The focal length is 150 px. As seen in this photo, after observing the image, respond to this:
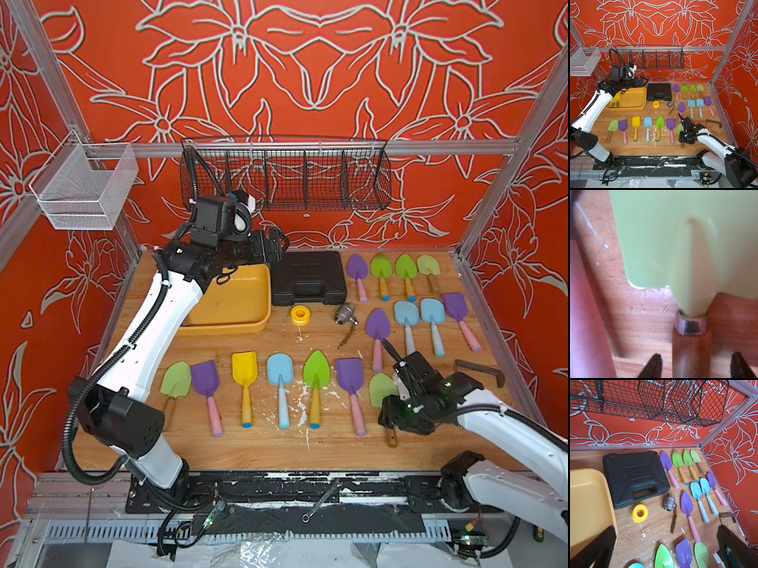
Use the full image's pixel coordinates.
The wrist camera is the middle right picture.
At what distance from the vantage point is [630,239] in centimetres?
8.6

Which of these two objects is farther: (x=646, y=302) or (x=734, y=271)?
(x=646, y=302)

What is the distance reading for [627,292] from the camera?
0.362ft

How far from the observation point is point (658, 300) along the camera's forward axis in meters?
0.102

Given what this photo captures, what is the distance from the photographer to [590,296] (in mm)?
112

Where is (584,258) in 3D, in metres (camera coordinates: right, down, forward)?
(-0.051, -0.017, 0.114)

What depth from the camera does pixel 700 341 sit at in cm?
7.9

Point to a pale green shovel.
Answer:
(696, 214)

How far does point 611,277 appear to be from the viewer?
0.365 ft

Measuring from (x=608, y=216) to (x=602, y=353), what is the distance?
8.3cm

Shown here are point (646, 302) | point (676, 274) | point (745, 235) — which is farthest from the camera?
point (646, 302)

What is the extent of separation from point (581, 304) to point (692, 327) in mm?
72

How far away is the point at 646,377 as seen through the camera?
0.079 m

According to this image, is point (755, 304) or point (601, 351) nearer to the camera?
point (755, 304)

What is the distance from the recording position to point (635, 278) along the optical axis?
9.6 centimetres

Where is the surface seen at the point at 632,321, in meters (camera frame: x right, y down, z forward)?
(-0.022, 0.026, 0.121)

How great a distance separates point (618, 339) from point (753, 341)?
104mm

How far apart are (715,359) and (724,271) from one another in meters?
0.062
